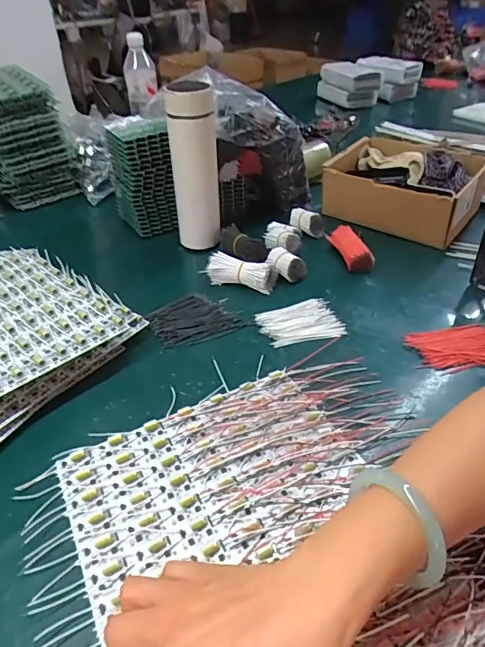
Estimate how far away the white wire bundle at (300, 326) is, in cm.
55.5
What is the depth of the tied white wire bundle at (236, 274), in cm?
62.3
